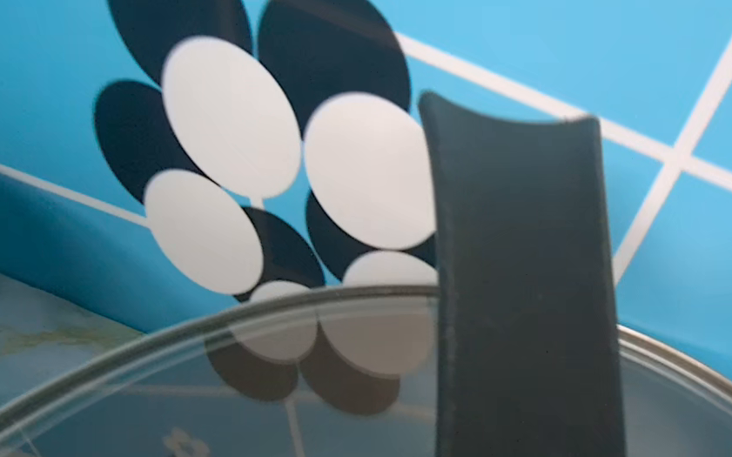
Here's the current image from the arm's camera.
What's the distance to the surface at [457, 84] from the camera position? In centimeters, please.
19.5
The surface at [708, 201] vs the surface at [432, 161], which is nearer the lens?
surface at [432, 161]
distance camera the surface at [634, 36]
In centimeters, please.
16.3
